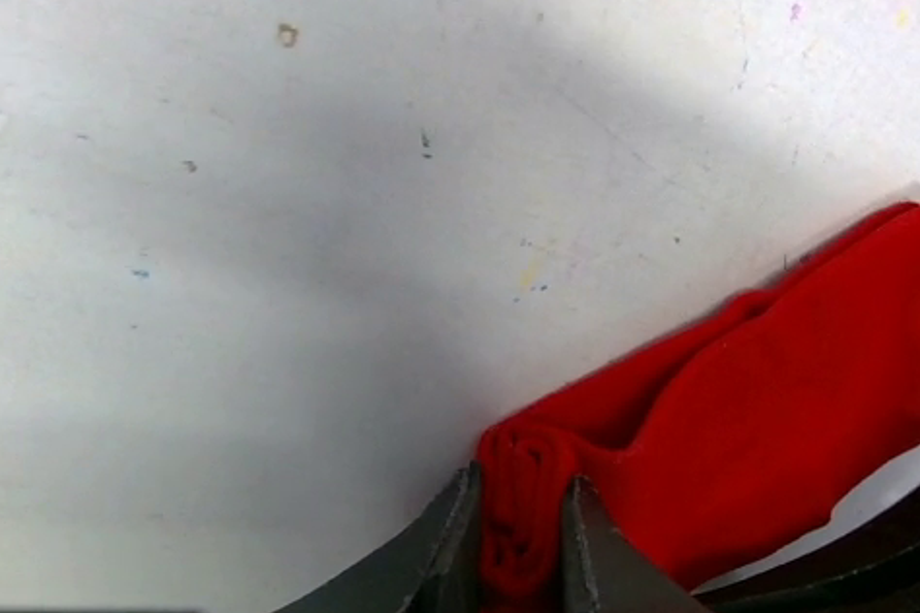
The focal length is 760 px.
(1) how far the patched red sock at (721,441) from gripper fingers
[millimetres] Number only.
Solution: 54
